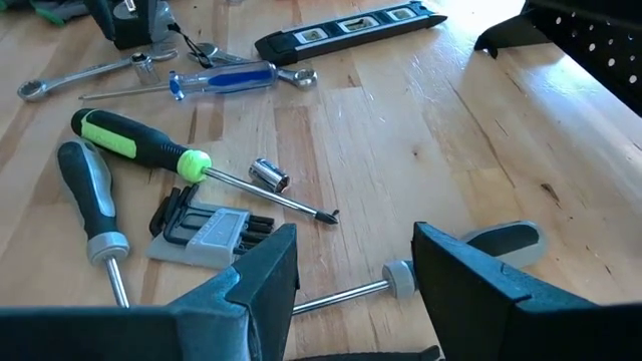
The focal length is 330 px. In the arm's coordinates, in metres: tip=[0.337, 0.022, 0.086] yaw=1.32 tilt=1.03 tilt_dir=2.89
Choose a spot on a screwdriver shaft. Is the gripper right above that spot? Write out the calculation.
Screwdriver shaft: pixel (336, 295)
Where the gripper would land: (343, 318)
Gap right in the image ≈ -0.003 m
Gap up in the image ≈ 0.012 m
Image right, in the arm's axes = (cos(yaw), sin(yaw)) = (cos(1.32), sin(1.32)) = (0.248, 0.969)
Image up, in the arm's axes = (-sin(yaw), cos(yaw)) = (-0.969, 0.248)
Move = gap right · image right + gap up · image up = -0.003 · (0.248, 0.969) + 0.012 · (-0.969, 0.248) = (-0.012, 0.000) m
New position = tip + move = (0.337, 0.022) + (-0.012, 0.000) = (0.325, 0.022) m
Length of the move = √((-0.012)² + 0.000²) = 0.012 m
Lined up (within 0.02 m)? 0.012 < 0.02, so yes
